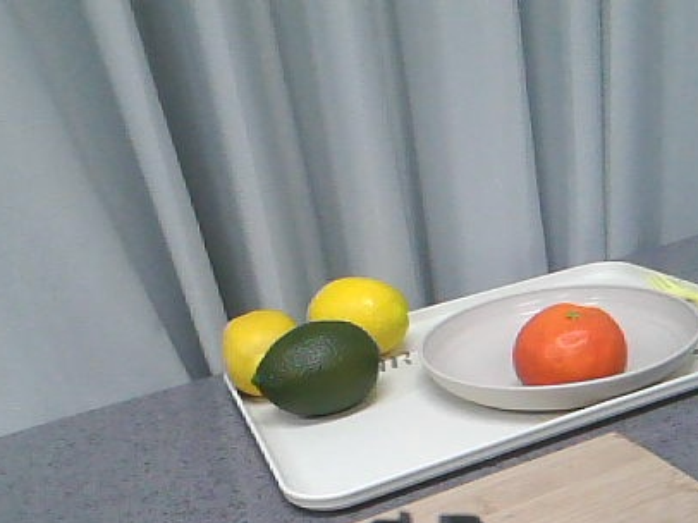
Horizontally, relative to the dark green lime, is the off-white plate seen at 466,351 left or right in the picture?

right

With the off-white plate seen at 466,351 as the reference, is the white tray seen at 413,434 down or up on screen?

down

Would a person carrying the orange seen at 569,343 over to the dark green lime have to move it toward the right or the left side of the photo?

left

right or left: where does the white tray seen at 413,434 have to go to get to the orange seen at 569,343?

right

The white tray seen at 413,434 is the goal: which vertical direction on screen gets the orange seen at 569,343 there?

down

